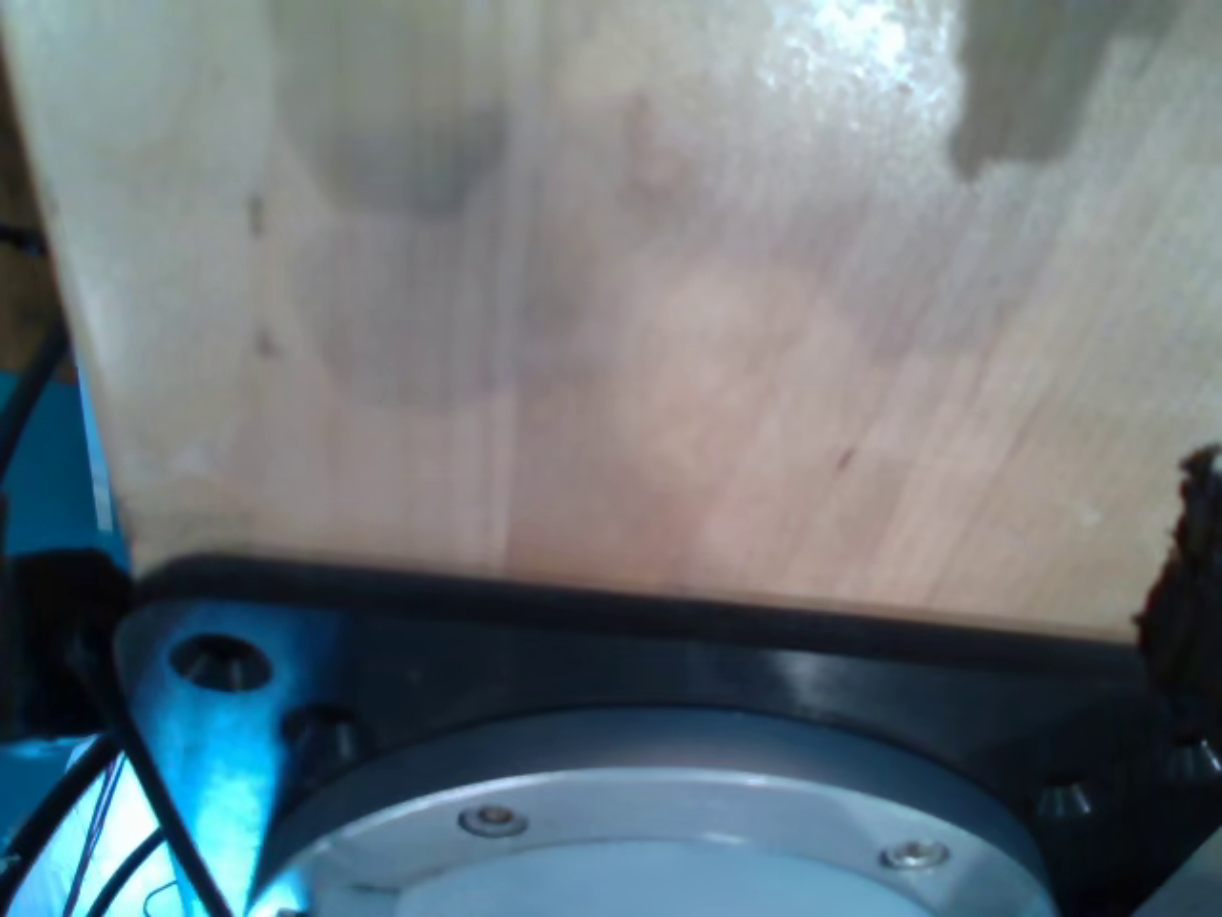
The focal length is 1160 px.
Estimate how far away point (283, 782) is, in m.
0.15
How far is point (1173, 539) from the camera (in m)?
0.13
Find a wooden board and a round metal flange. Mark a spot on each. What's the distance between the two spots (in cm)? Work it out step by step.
Wooden board: at (778, 300), depth ≈ 10.6 cm
Round metal flange: at (646, 812), depth ≈ 14.1 cm
Offset across the image ≈ 5.8 cm
Depth offset = 14.1 - 10.6 = 3.5 cm
Distance = √(offset across the image² + depth offset²) = √(5.8² + 3.5²) = 6.8 cm
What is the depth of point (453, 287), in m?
0.11
